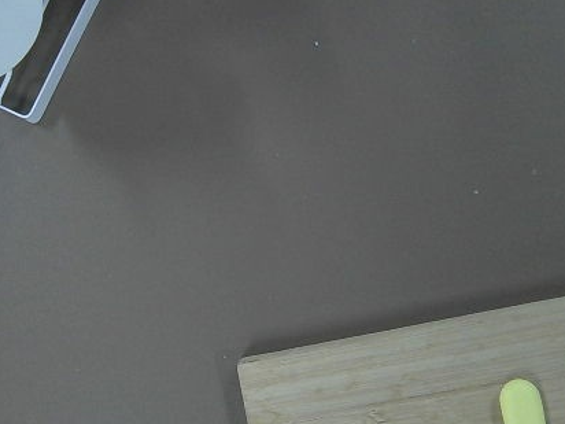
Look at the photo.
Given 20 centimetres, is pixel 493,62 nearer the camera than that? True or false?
false

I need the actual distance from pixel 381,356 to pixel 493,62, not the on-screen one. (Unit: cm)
19.1 centimetres

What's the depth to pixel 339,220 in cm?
39.4 centimetres

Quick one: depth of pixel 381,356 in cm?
36.8 centimetres

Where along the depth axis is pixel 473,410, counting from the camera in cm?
36.2 centimetres

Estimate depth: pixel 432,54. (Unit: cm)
40.5 centimetres

